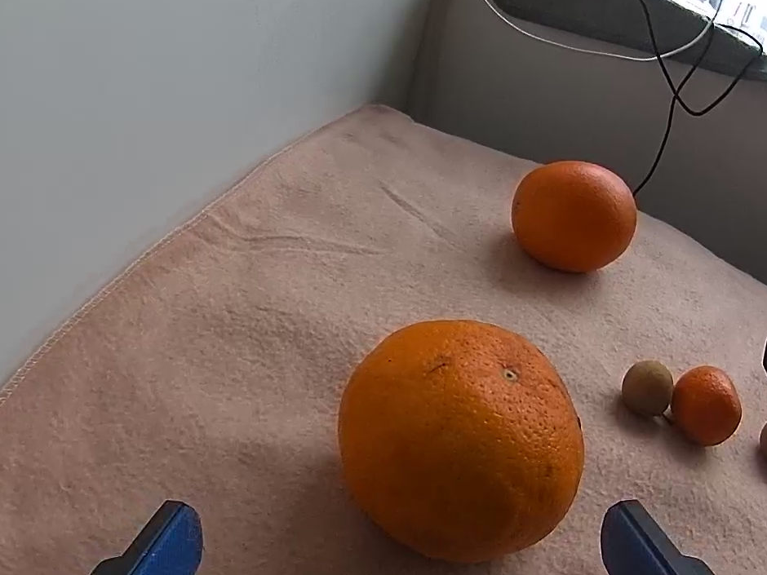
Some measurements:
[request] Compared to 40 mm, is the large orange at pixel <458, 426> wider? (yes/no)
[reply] yes
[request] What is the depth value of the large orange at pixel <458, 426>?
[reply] I'd say 0.113 m.
